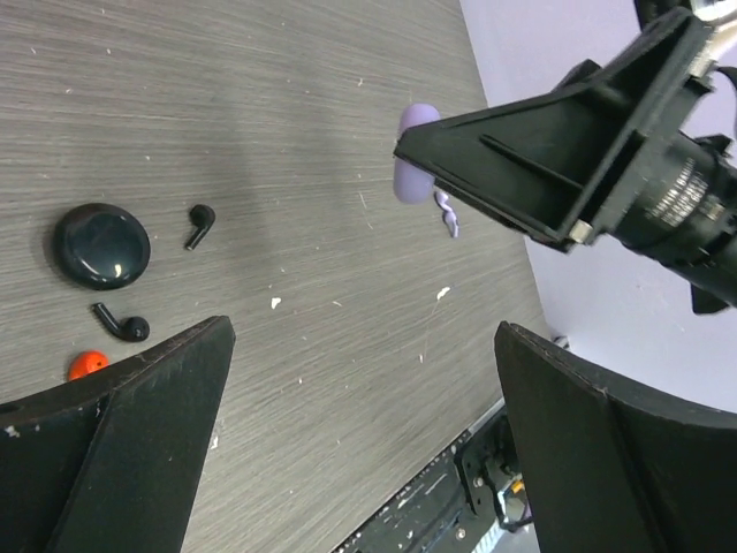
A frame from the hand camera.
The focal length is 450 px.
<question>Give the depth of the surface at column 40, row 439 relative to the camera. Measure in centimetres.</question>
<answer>About 6.2 centimetres.</answer>
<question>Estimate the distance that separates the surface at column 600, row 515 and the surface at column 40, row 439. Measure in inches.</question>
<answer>About 3.7 inches.</answer>
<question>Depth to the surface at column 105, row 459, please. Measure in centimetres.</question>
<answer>About 7.8 centimetres.</answer>
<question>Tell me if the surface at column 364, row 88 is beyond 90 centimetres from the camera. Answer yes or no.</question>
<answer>No.</answer>
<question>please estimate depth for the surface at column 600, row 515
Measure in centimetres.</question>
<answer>About 8.3 centimetres.</answer>
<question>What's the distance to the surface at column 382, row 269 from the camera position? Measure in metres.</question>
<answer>About 0.444 metres.</answer>
